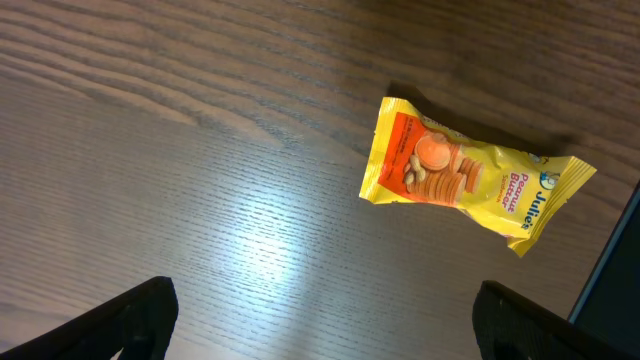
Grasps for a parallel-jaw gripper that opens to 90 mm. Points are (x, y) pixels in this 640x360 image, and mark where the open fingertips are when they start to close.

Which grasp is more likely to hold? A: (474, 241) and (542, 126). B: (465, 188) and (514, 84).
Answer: A

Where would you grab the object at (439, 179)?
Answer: [[440, 219], [485, 122]]

